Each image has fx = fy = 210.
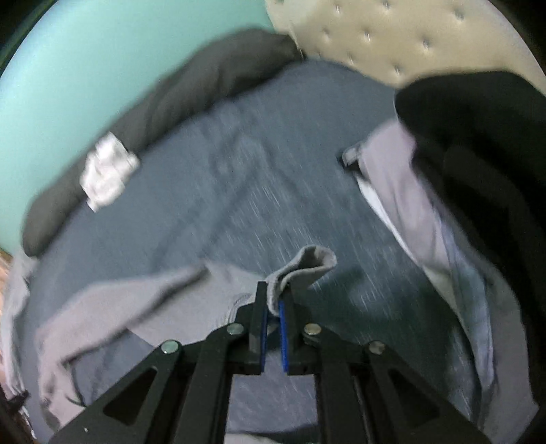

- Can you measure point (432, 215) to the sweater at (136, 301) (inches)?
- 15.5 inches
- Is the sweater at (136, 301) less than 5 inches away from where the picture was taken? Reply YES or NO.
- NO
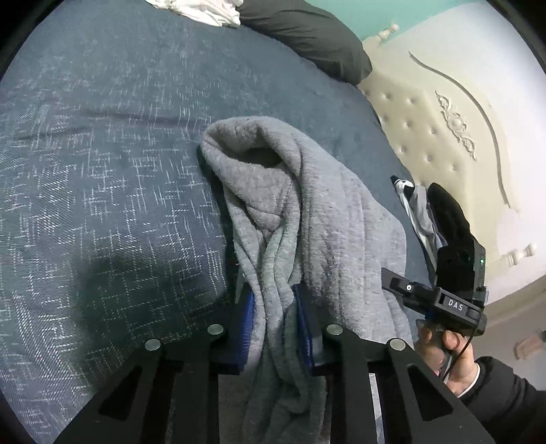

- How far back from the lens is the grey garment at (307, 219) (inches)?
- 4.6 inches
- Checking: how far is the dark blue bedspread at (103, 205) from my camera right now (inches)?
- 3.7 inches
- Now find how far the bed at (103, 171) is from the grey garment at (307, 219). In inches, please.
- 5.3 inches
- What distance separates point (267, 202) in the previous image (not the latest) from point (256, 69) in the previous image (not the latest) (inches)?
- 23.3 inches
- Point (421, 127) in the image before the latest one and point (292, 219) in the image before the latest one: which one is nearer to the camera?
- point (421, 127) in the image before the latest one
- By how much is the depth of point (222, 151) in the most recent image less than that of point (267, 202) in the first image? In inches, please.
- 6.5 inches
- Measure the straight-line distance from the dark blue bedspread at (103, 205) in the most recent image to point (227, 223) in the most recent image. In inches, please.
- 3.6 inches
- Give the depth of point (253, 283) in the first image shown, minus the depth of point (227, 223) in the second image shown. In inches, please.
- 3.4 inches
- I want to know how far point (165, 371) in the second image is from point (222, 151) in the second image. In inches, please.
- 5.4 inches
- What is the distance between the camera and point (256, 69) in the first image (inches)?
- 22.1 inches
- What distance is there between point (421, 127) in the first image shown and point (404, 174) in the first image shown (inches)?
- 2.0 inches
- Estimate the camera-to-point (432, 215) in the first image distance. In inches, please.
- 5.2 inches
